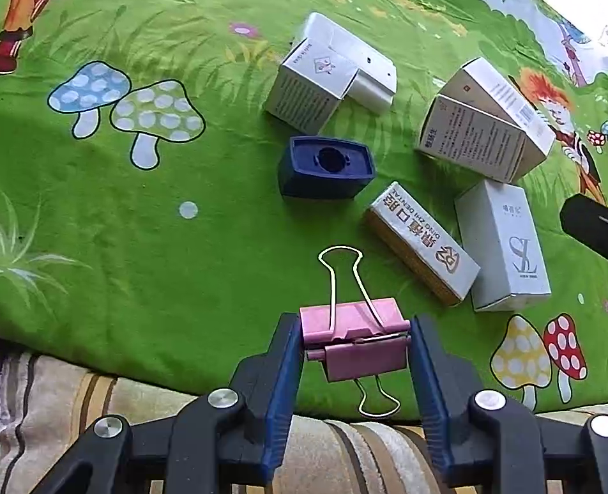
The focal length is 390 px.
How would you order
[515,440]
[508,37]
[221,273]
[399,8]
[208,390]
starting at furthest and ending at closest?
1. [508,37]
2. [399,8]
3. [221,273]
4. [208,390]
5. [515,440]

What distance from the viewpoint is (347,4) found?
1.087 feet

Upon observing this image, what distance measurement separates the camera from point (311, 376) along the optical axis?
0.615 ft

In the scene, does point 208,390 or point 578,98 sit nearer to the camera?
point 208,390

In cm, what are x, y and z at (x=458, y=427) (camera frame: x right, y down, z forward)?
(3.1, 3.9, 7.2)

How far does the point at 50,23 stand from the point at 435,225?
310 millimetres

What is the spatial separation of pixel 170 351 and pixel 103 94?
0.506ft

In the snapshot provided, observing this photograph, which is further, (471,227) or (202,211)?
(471,227)

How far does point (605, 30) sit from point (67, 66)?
85.4cm

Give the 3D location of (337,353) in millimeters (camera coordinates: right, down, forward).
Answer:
(9, 31, 110)

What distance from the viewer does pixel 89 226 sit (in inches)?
6.93

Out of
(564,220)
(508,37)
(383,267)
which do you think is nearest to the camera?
(564,220)

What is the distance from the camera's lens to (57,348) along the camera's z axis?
152mm

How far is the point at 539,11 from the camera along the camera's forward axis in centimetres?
47.7

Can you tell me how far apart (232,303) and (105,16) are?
0.228 meters

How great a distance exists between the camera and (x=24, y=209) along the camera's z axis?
0.544 feet

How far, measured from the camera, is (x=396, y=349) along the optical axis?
4.39 inches

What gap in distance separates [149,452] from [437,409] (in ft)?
0.207

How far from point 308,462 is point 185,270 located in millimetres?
105

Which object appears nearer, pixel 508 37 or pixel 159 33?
pixel 159 33

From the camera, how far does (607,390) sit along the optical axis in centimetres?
24.9

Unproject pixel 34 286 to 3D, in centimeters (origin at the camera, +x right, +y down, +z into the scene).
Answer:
(-13.0, 2.1, 15.7)

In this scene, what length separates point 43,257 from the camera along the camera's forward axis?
0.163 m
